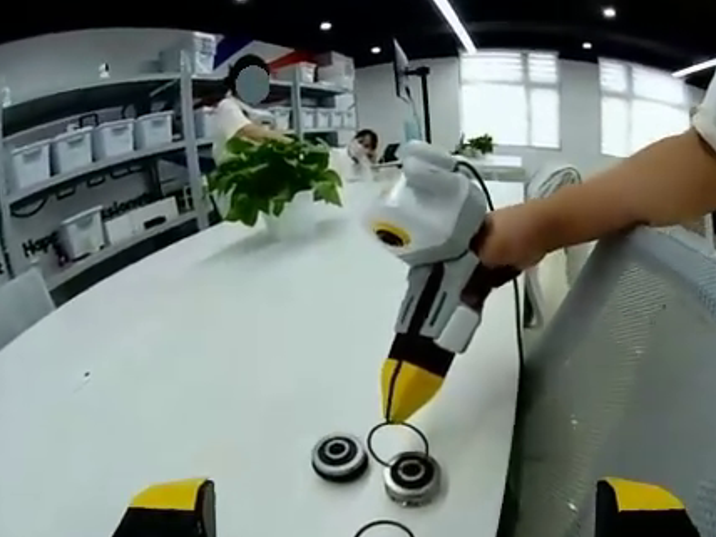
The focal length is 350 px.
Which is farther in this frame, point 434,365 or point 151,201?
point 151,201

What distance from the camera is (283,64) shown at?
394.3cm

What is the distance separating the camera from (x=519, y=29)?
157.11 inches

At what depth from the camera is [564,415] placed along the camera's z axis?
9.14 inches

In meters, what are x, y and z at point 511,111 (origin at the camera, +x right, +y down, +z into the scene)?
(2.304, -2.627, 4.927)

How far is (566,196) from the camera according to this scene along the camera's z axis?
261mm

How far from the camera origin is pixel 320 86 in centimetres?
383.8

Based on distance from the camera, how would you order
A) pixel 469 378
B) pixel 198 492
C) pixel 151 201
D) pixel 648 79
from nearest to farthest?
pixel 198 492, pixel 469 378, pixel 151 201, pixel 648 79

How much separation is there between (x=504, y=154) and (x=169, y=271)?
547.9 cm

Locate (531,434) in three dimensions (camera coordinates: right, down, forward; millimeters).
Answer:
(150, 144, 260)

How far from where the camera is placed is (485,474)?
0.728 ft

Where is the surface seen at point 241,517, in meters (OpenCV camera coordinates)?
(-0.098, 0.180, 0.209)

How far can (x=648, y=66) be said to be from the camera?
11.690 ft

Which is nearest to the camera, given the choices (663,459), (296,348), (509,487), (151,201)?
(663,459)

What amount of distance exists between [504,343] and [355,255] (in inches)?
16.95

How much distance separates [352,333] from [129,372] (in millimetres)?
337

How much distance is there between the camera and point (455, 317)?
224 millimetres

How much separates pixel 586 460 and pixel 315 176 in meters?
0.876

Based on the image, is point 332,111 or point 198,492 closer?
point 198,492

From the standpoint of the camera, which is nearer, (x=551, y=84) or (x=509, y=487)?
(x=509, y=487)

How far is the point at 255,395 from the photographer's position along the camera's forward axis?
352 millimetres

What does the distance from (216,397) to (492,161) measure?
404.1 centimetres

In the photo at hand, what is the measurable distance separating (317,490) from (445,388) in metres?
0.162
